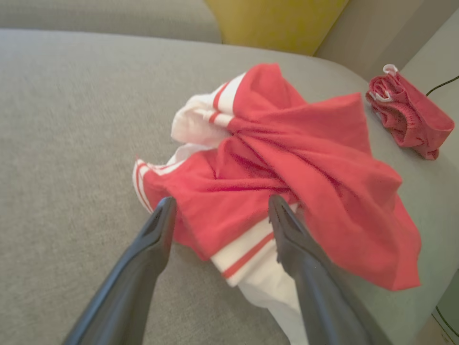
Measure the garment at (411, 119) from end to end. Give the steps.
True span ≈ 15.1 cm
Edges: (370, 81), (440, 146)
Apparent span = √((440 − 370)² + (146 − 81)²) = 96 px
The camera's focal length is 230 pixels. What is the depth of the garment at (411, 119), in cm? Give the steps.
Distance = focal length × true span / apparent span = 230 × 15.1 / 96 = 36.2 cm
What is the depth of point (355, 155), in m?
0.144
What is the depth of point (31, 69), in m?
0.211
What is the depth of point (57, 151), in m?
0.170
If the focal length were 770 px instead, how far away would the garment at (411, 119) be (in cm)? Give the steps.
Distance = focal length × true span / apparent span = 770 × 15.1 / 96 = 121.1 cm
